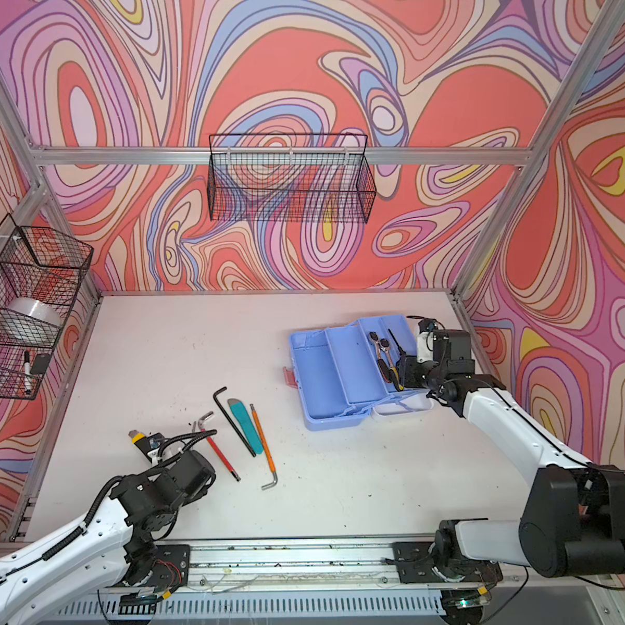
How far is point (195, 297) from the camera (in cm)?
128.3
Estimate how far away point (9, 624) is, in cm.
47.4
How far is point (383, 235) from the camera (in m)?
1.14
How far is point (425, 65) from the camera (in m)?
0.81
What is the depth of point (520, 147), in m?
0.93
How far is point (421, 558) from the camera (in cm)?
75.3
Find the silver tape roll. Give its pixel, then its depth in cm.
(33, 306), 75.5 cm
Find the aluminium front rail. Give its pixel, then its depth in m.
(239, 564), 0.762 m
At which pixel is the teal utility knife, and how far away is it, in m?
(243, 416), 0.955 m
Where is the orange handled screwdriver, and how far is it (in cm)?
(256, 417), 95.2 cm
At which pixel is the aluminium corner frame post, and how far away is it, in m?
(611, 19), 0.721 m
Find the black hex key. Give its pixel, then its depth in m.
(215, 398), 0.988 m
